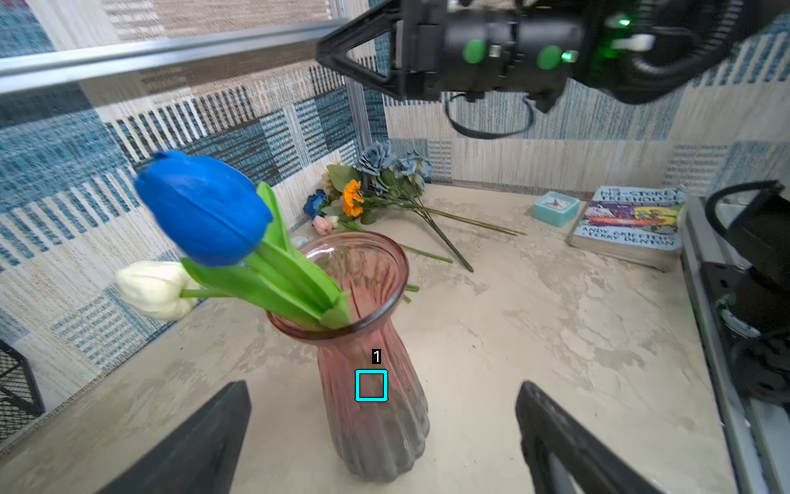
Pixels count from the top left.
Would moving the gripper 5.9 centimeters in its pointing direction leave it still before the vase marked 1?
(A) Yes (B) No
A
